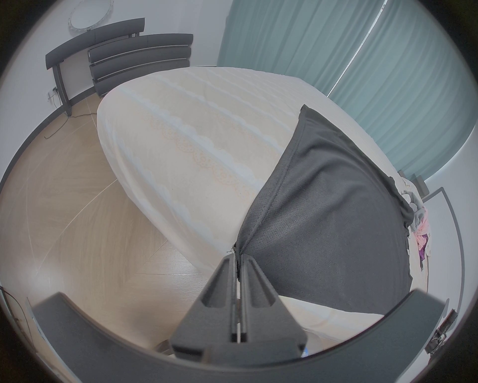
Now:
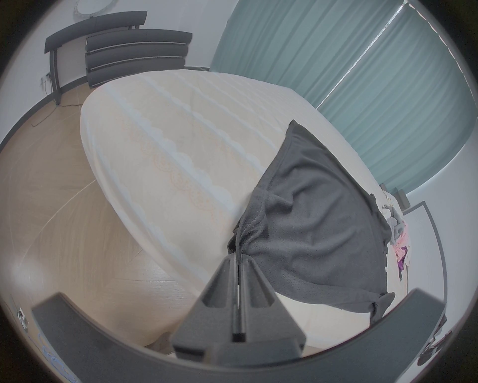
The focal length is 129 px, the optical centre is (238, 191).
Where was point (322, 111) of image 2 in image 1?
[333, 98]
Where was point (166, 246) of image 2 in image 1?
[190, 223]
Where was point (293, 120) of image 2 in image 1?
[304, 105]
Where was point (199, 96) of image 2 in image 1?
[211, 88]
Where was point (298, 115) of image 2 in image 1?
[308, 101]
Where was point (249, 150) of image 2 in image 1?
[265, 132]
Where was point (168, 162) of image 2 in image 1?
[190, 144]
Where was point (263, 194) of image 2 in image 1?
[284, 171]
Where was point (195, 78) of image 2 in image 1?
[205, 74]
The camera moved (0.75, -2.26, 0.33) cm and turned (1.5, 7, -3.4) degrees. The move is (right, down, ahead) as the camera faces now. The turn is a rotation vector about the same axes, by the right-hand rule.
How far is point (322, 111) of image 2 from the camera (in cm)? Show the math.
Same point in image 1: (333, 98)
Lens distortion: too large to triangulate
Depth ≈ 116.6 cm
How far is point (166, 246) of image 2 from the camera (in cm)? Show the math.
Same point in image 1: (190, 223)
Lens distortion: too large to triangulate
Depth ≈ 11.3 cm
